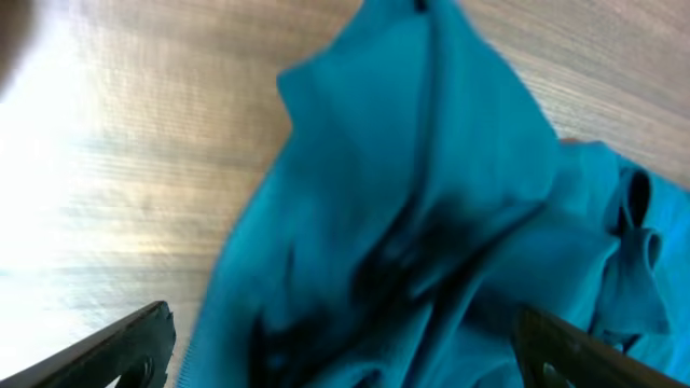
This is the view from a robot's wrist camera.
Relative to the camera, the spot at pixel (x=108, y=28) sits at a depth of 5.6 in.
With the spot at pixel (x=82, y=298) set to zero depth, the spot at pixel (x=657, y=192) sits at 4.7 in.
The z-distance from the camera to the spot at pixel (x=312, y=130) is 6.9 in.
The distance from the camera to the spot at pixel (x=504, y=140) is 7.9 in.
Checking the spot at pixel (x=279, y=21) against the spot at pixel (x=41, y=53), the one with less depth is the spot at pixel (x=41, y=53).
